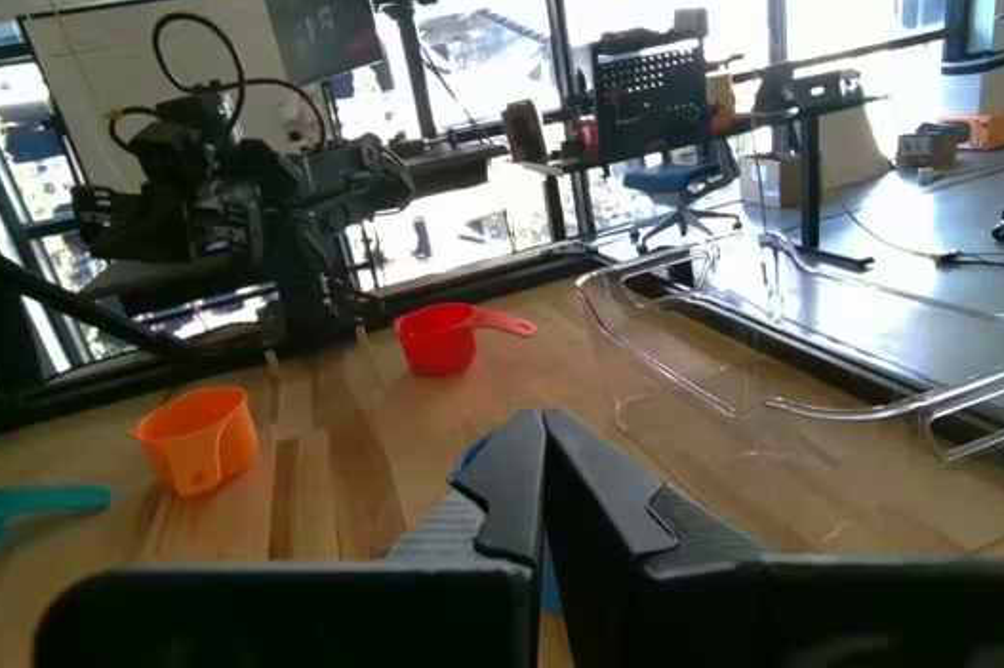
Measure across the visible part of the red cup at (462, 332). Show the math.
Physical span ~ 11.3 cm
Endpoints: (404, 352), (514, 315)
Apparent span = sqrt((514 - 404)**2 + (352 - 315)**2) = 116 px
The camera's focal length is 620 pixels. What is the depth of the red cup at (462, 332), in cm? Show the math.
Distance from the camera = focal length * physical span / apparent span = 620 * 11.3 / 116 = 60.4 cm
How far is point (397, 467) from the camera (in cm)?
46.2
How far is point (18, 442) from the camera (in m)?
0.64
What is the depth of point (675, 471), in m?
0.40
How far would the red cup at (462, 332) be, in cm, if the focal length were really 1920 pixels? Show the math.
Distance from the camera = focal length * physical span / apparent span = 1920 * 11.3 / 116 = 187.0 cm
